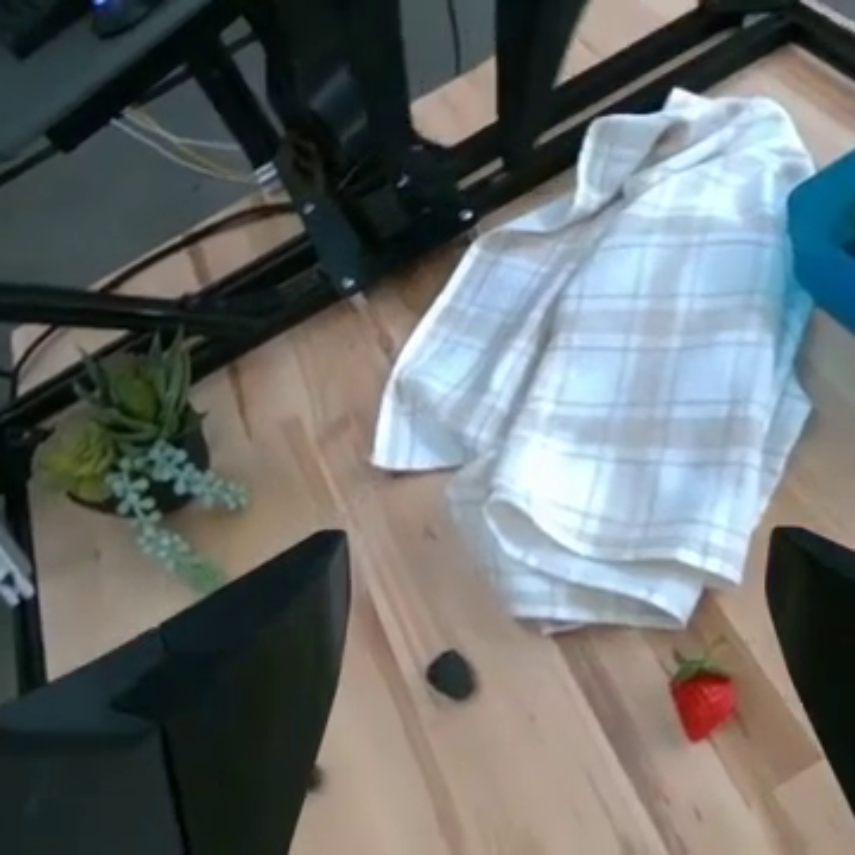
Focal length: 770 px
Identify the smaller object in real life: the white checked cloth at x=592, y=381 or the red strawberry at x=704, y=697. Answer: The red strawberry
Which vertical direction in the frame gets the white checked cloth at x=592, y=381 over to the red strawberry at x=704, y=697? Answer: Down
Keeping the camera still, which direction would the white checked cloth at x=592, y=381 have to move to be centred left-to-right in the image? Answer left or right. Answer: Left
